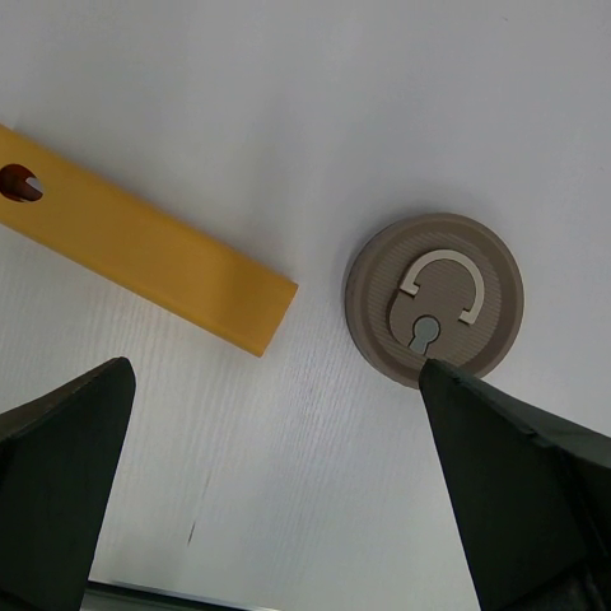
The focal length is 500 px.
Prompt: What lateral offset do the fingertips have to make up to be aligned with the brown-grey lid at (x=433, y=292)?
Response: right: 94 millimeters

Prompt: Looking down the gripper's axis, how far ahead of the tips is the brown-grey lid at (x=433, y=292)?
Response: roughly 132 millimeters

